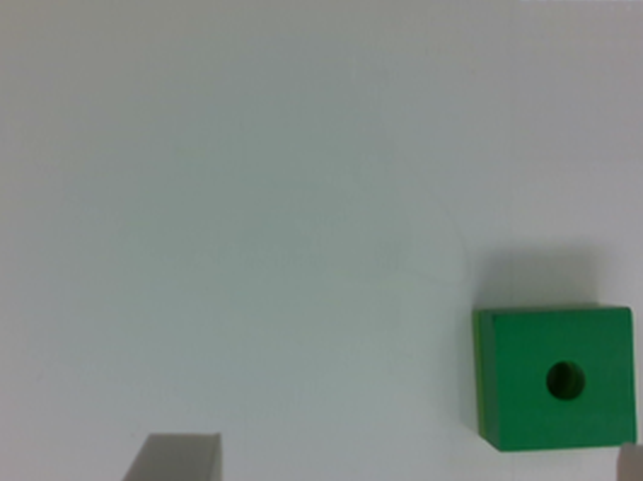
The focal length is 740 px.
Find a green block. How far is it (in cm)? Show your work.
Position in the image: (554, 368)
Endpoints: (552, 310), (558, 447)
Size in pixels = √((558 - 552)² + (447 - 310)²) = 137 px
Physical size ≈ 5.8 cm
Distance from the camera = focal length · physical size / size in pixels = 740 · 5.8 / 137 = 31.3 cm
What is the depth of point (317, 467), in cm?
34.7
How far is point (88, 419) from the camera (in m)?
0.346
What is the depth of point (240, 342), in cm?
34.6
